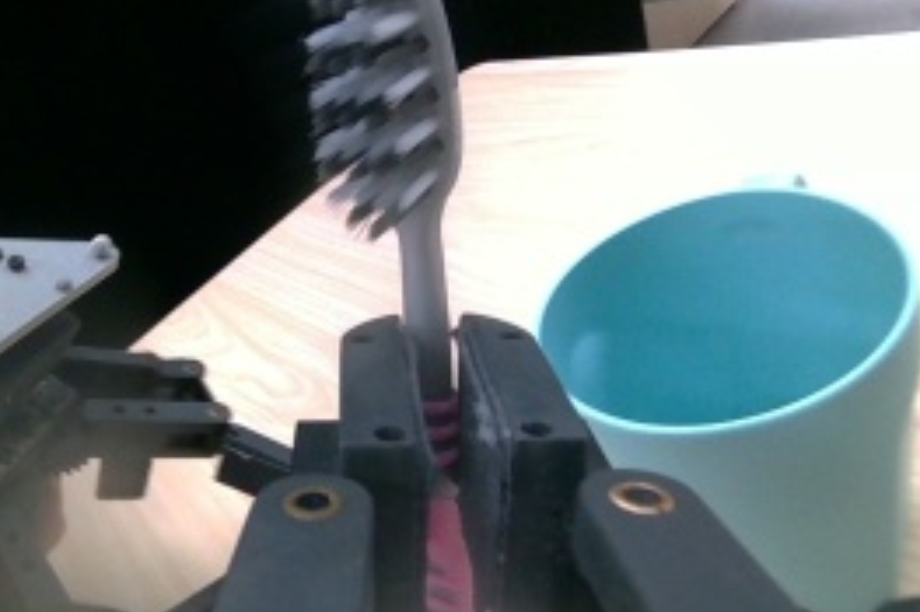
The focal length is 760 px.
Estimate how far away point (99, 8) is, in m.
1.096
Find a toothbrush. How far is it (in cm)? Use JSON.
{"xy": [393, 110], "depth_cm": 8.6}
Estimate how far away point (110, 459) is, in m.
0.263
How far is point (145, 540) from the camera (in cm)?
39.3
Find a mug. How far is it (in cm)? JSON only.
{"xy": [739, 389], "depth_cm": 24.0}
